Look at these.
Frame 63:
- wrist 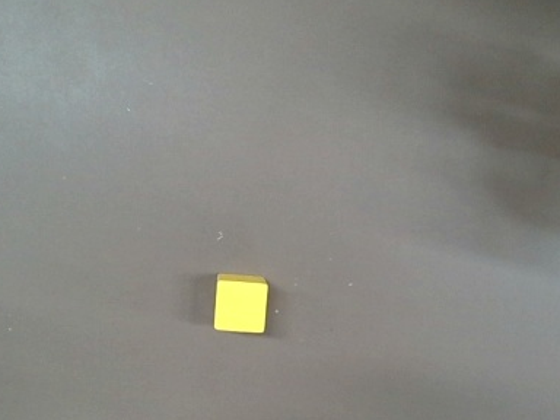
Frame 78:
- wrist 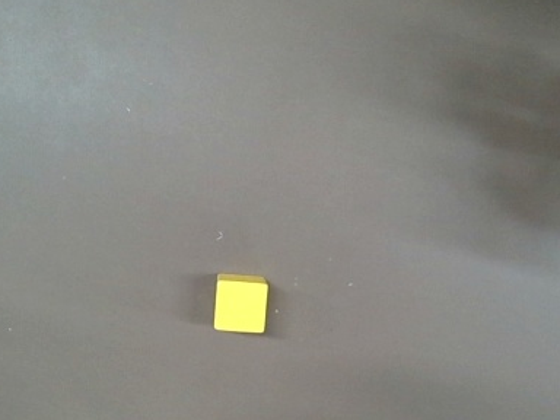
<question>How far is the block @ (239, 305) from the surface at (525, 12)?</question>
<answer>16.4 inches</answer>
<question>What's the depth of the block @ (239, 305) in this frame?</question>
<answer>21.4 inches</answer>
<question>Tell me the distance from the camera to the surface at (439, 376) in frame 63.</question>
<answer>24.0 inches</answer>
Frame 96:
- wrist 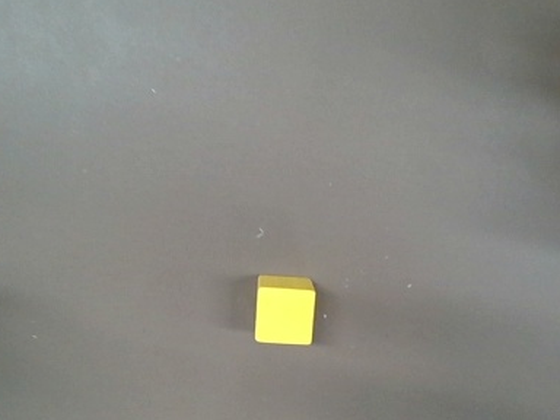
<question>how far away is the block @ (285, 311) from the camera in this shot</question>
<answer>18.9 inches</answer>
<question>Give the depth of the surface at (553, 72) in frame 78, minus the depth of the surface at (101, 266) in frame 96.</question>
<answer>3.3 inches</answer>
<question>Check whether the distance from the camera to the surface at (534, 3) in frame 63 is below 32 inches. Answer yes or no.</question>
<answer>Yes</answer>
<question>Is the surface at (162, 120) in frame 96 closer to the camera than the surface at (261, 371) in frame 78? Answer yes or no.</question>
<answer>Yes</answer>
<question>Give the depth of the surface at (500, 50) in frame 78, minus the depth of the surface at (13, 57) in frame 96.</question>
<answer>4.0 inches</answer>
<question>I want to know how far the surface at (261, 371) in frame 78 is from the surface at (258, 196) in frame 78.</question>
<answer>7.4 inches</answer>
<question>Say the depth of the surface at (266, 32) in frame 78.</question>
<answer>22.9 inches</answer>
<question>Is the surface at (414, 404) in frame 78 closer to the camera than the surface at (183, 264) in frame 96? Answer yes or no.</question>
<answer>No</answer>
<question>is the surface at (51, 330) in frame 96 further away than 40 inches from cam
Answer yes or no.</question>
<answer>No</answer>
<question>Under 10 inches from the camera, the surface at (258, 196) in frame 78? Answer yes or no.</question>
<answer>No</answer>
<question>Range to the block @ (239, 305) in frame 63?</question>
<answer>21.4 inches</answer>
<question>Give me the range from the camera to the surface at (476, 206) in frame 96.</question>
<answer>20.4 inches</answer>
